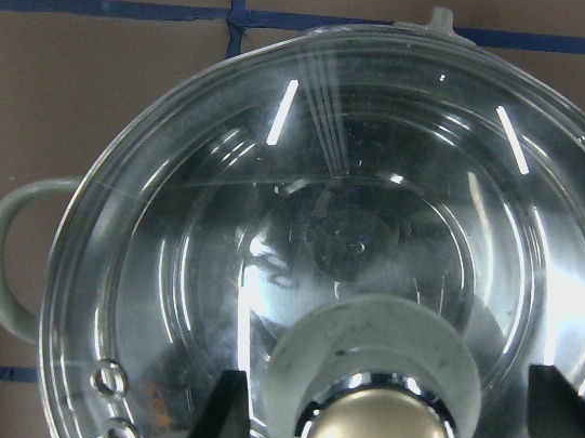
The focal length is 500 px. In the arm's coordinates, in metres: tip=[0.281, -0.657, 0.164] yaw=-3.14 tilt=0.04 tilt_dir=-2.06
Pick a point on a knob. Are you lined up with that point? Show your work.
Knob: at (373, 421)
Going straight down, the gripper lands at: (385, 382)
Offset right in the image ~ -0.006 m
Offset up in the image ~ 0.004 m
Image right, in the arm's axes = (cos(yaw), sin(yaw)) = (cos(-3.14), sin(-3.14)) = (-1.000, -0.002)
Image up, in the arm's axes = (-sin(yaw), cos(yaw)) = (0.002, -1.000)
Move = offset right * image right + offset up * image up = -0.006 * (-1.000, -0.002) + 0.004 * (0.002, -1.000) = (0.006, -0.004) m
Goal = tip + move = (0.281, -0.657) + (0.006, -0.004) = (0.287, -0.661) m
Length of the move = sqrt(0.006**2 + (-0.004)**2) = 0.007 m
Lined up (within 0.02 m)? 0.007 < 0.02, so yes
